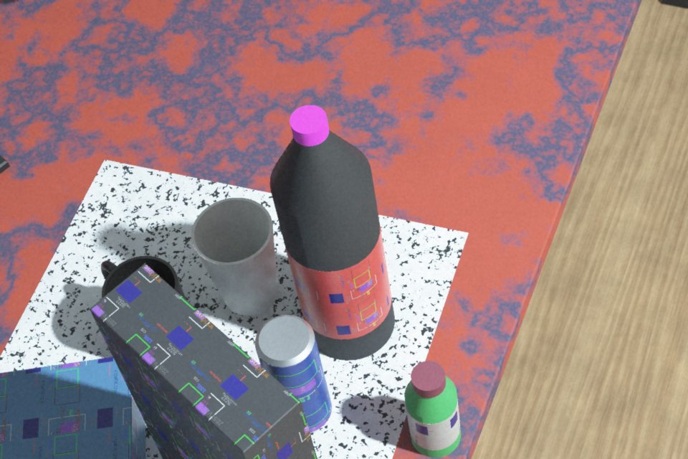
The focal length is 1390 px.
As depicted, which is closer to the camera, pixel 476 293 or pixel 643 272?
pixel 476 293

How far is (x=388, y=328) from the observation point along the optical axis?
1348 millimetres

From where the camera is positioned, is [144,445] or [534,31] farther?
[534,31]

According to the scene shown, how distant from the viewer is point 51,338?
1.409m

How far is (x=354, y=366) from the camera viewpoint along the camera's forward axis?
1.350m

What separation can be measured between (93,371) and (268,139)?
353 millimetres

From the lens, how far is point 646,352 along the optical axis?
2.113 metres

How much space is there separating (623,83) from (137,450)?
4.607ft

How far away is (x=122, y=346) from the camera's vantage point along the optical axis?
1.051m

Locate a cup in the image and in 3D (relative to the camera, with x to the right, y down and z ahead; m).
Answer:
(236, 242), at (-0.108, 0.013, 1.392)

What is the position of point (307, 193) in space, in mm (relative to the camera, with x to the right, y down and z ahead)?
(-31, -29, 1157)

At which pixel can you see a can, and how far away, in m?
(296, 364), 1.208 m

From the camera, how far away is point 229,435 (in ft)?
3.197

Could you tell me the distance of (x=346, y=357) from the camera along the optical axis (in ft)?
4.427

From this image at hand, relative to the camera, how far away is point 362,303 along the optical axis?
1.281 metres

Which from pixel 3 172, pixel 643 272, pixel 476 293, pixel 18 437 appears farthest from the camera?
pixel 643 272

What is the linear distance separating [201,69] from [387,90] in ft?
0.720

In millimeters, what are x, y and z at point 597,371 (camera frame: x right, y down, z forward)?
(382, 215, 2103)

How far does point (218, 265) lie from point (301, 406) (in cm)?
34.3
